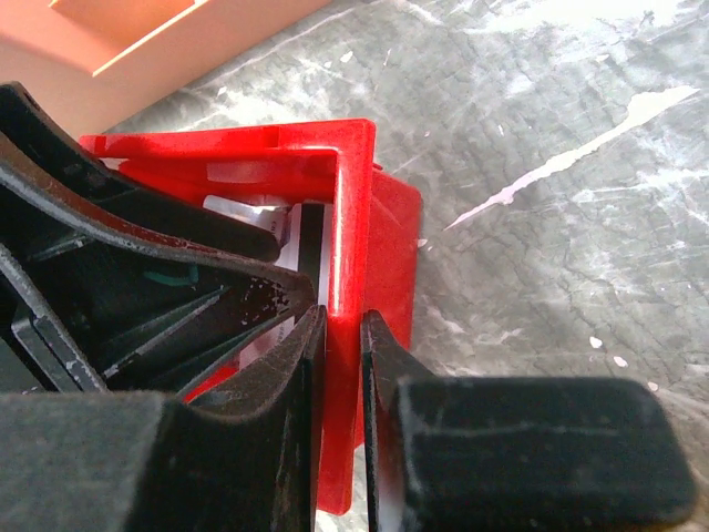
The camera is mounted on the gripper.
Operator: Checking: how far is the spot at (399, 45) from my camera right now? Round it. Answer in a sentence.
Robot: As far as I can tell, the spot at (399, 45) is 20 centimetres from the camera.
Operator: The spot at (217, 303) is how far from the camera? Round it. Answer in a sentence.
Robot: As far as I can tell, the spot at (217, 303) is 16 centimetres from the camera.
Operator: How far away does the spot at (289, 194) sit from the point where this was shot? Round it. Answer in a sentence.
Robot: The estimated depth of the spot at (289, 194) from the camera is 19 centimetres.
